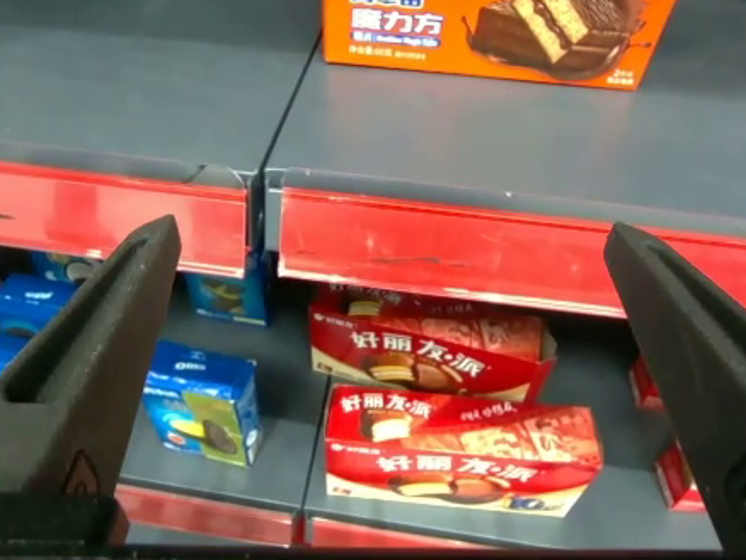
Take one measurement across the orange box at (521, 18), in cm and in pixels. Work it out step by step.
True size ~ 15.2 cm
Edges: (326, 18), (666, 18)
Size in pixels = 666 - 326 = 340 px
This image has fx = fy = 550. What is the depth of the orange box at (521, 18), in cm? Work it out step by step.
Depth = focal length * true size / size in pixels = 550 * 15.2 / 340 = 24.6 cm
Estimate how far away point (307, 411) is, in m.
0.551
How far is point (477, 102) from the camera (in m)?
0.256
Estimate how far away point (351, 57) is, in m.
0.275
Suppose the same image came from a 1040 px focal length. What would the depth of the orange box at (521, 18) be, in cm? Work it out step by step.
Depth = focal length * true size / size in pixels = 1040 * 15.2 / 340 = 46.5 cm
